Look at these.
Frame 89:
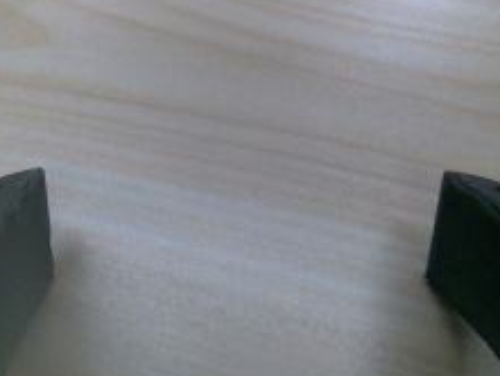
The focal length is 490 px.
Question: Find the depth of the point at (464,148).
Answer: 12.6 cm

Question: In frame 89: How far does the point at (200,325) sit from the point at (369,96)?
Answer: 7.3 cm

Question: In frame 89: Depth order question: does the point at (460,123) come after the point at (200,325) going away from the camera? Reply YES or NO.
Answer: YES

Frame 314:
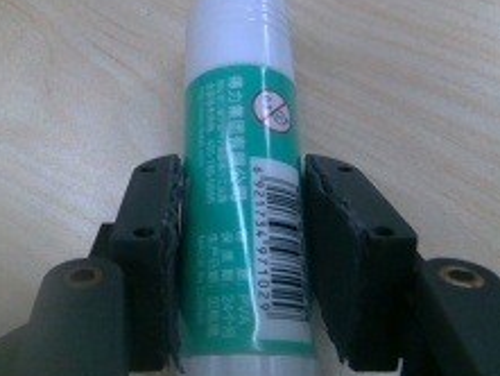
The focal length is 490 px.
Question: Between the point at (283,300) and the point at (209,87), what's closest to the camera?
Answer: the point at (283,300)

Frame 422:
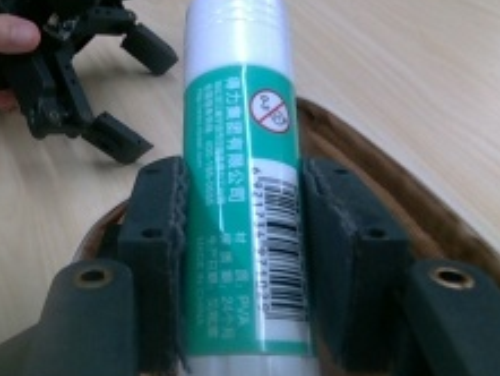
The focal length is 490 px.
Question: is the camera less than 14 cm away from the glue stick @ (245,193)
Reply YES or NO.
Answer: YES

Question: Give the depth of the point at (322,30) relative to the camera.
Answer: 42.7 cm

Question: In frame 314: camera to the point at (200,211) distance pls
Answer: 9.3 cm

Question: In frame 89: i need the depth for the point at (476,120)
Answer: 13.1 cm

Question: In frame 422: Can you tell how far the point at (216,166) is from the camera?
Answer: 10.0 cm

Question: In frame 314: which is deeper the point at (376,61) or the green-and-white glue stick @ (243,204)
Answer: the point at (376,61)

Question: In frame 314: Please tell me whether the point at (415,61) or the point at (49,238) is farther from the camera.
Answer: the point at (415,61)

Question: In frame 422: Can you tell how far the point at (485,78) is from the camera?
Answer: 38.6 cm

